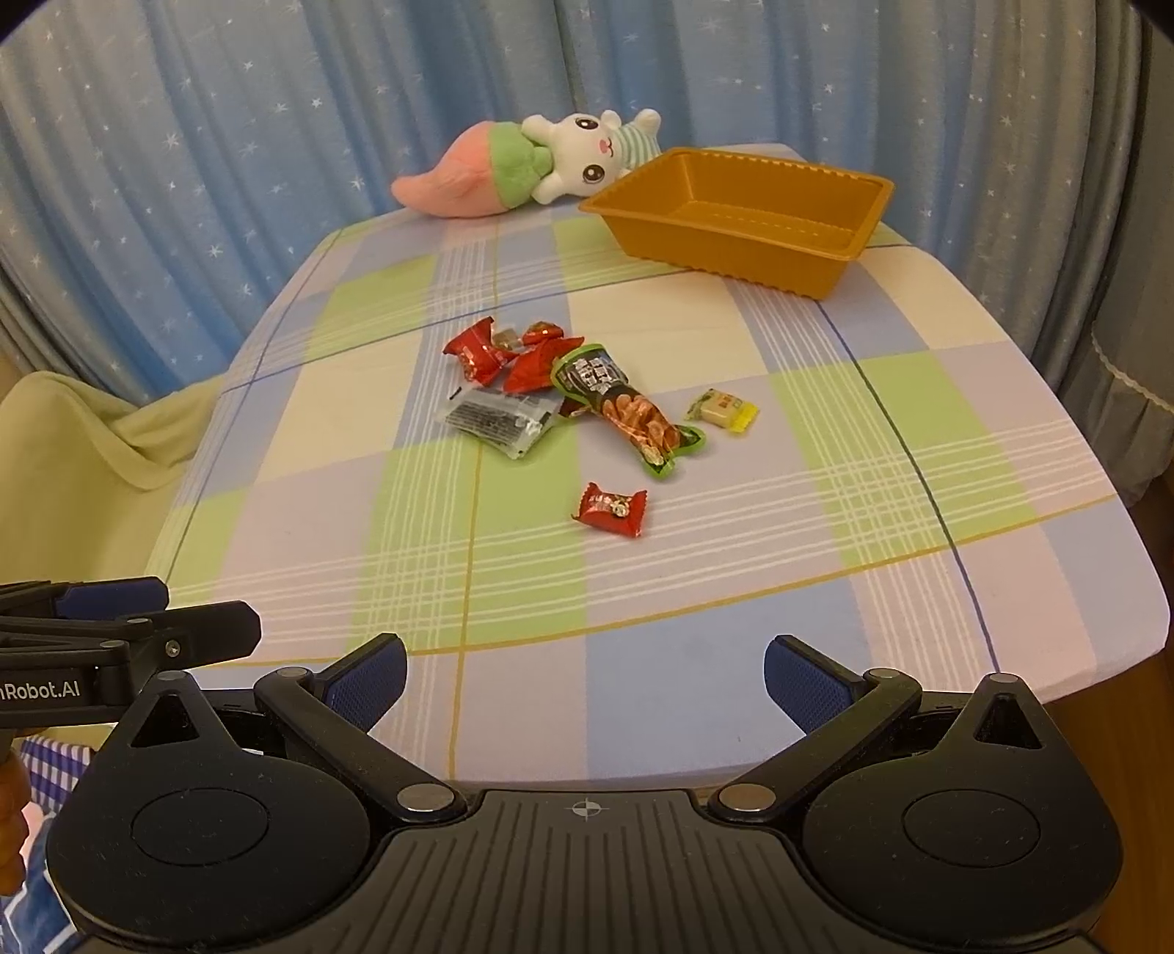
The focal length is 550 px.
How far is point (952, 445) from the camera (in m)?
0.313
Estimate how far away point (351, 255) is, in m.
0.709
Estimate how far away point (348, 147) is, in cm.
73.5
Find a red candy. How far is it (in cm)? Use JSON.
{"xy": [609, 511], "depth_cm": 31.9}
